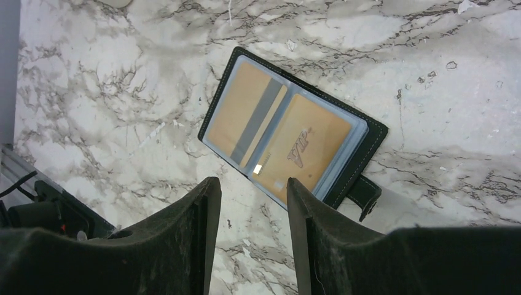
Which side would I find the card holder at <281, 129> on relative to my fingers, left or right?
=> Right.
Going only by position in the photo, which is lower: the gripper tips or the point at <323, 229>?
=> The point at <323, 229>.
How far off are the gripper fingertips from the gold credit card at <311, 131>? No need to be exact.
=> Approx. 9cm.
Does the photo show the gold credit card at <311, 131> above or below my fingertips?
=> Above.
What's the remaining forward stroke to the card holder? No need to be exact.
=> Approx. 8cm.
